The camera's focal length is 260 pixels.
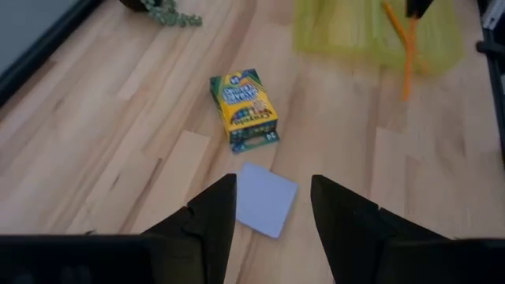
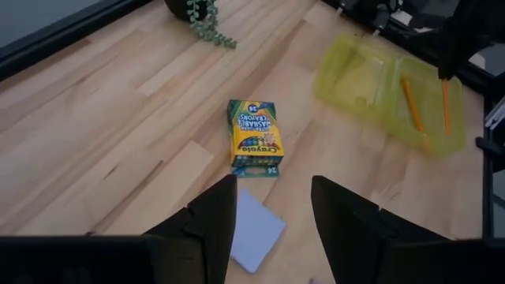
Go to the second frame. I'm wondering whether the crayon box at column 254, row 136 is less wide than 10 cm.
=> Yes.
